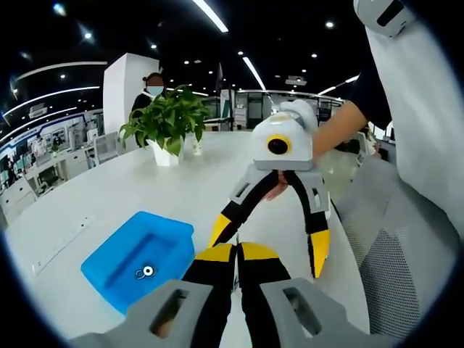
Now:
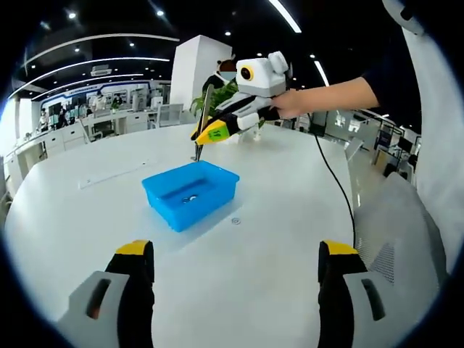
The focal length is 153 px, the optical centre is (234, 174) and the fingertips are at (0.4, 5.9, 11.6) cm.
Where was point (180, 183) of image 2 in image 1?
[126, 249]
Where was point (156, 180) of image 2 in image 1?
[97, 257]
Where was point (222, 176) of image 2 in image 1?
[172, 230]
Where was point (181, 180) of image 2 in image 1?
[126, 245]
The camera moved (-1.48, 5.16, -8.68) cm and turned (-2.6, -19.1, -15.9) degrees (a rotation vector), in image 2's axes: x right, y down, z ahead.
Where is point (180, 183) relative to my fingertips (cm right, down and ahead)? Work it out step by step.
Same point in image 1: (126, 249)
Lens distortion: too large to triangulate
Depth ≈ 33.2 cm
Right of the camera ≈ -12.2 cm
Down from the camera ≈ 1.9 cm
From the fingertips = (right, down, depth) - fingertips = (-12.2, 1.9, 33.2) - (0.4, 5.9, 11.6) = (-12.6, -4.0, 21.6) cm
Between the fingers? no
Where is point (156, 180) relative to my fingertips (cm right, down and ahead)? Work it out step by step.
Same point in image 1: (97, 257)
Lens distortion: too large to triangulate
Depth ≈ 28.0 cm
Right of the camera ≈ -15.6 cm
Down from the camera ≈ 1.1 cm
From the fingertips = (right, down, depth) - fingertips = (-15.6, 1.1, 28.0) - (0.4, 5.9, 11.6) = (-16.0, -4.8, 16.4) cm
Between the fingers? no
